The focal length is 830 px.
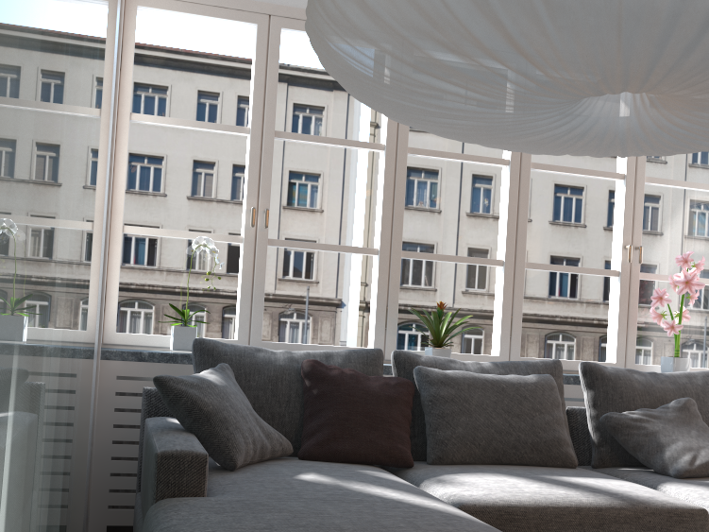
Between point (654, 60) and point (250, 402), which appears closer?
point (654, 60)

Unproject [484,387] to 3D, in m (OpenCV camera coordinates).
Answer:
(0.55, 0.51, 3.50)

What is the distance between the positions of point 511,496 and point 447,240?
171ft

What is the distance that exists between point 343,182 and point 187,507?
56809 mm

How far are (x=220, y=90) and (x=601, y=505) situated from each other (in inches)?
2342

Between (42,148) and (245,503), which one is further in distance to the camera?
(245,503)

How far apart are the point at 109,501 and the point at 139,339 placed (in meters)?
0.77

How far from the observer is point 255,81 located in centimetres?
412

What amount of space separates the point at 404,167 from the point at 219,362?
5.00 feet

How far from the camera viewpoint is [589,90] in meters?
1.75

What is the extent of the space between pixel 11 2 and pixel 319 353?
305cm

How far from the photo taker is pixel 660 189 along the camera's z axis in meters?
51.6

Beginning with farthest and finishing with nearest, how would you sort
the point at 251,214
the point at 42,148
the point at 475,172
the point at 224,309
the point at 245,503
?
the point at 224,309, the point at 475,172, the point at 251,214, the point at 245,503, the point at 42,148

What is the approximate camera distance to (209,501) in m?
2.26

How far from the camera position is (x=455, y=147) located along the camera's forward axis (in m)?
55.1

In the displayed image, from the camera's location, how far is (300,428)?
10.8 feet

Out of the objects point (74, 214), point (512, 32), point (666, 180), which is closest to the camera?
point (74, 214)

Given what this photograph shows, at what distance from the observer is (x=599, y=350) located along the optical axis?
51172 mm

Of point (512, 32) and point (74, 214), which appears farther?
point (512, 32)

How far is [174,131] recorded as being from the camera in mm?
59995

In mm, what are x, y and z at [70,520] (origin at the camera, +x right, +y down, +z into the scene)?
(-638, 569, 1819)

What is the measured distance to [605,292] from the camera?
5162 cm

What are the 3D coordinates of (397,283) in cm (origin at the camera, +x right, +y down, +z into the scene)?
(22, 9, 424)
